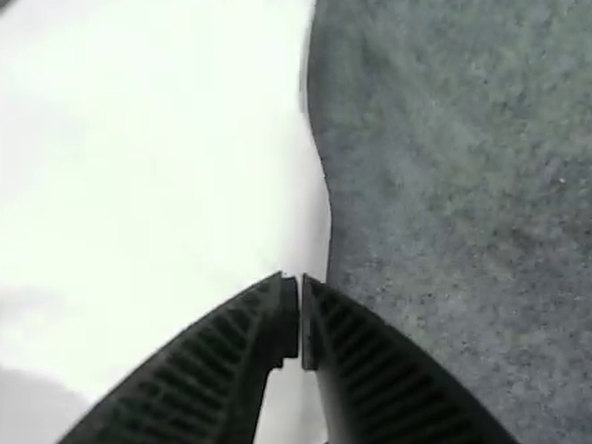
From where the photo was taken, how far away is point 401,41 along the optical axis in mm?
154

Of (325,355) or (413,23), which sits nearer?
(325,355)

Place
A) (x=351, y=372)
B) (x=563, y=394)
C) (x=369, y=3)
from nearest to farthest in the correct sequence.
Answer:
(x=351, y=372), (x=369, y=3), (x=563, y=394)

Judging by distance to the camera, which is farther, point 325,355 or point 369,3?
point 369,3

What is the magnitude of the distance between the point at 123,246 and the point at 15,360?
0.048 meters

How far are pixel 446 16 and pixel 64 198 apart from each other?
0.113m

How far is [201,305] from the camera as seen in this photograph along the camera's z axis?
0.562 feet

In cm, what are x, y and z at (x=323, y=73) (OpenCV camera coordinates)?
(0.7, -3.9, 15.7)

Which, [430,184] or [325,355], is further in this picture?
[430,184]

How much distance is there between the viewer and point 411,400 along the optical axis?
9.4cm

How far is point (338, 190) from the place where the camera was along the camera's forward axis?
167mm

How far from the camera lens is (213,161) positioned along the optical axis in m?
0.165

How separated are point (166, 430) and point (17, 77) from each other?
0.112 metres

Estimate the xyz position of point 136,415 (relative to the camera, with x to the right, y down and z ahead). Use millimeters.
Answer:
(-23, 29, 92)

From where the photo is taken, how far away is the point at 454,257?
0.563 feet

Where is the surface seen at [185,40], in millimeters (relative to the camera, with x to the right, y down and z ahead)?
(-28, -46, 156)

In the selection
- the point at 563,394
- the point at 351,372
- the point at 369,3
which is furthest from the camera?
the point at 563,394

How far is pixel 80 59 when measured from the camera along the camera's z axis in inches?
6.27

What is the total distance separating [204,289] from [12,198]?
0.189 ft

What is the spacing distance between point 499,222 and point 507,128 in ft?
0.088

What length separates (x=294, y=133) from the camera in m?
0.160

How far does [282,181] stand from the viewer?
16.3 centimetres

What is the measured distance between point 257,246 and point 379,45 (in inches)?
2.44
